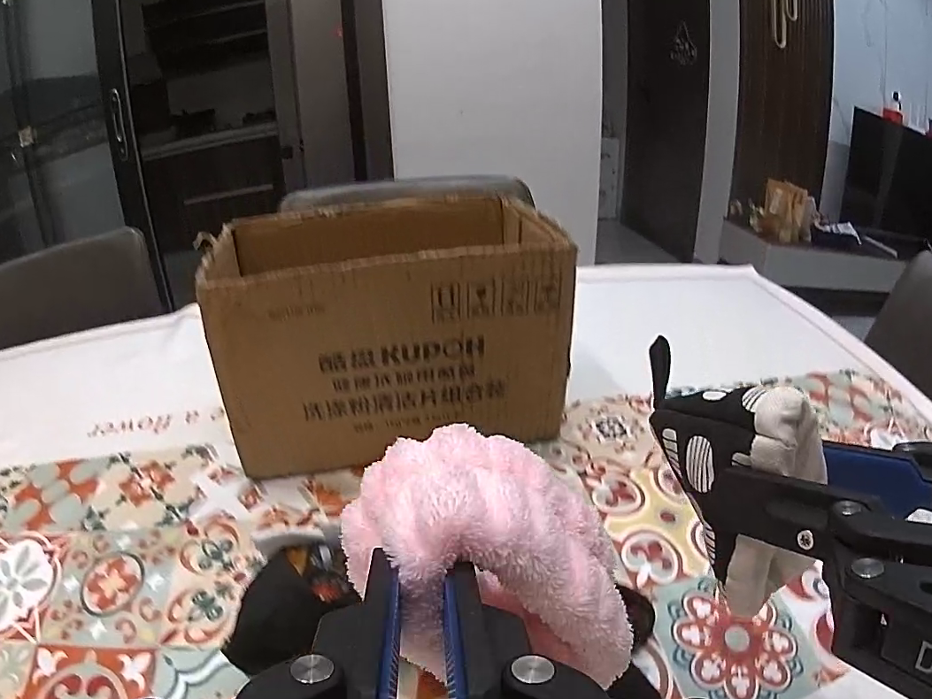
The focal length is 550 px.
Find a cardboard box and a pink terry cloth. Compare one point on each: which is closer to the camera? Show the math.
Cardboard box: at (355, 326), depth ≈ 31.0 cm
Pink terry cloth: at (458, 495), depth ≈ 11.5 cm
Compare the depths: 11.5 < 31.0
Closer to the camera: pink terry cloth
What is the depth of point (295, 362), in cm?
31.8
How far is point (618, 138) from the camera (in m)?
3.110
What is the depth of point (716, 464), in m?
0.144
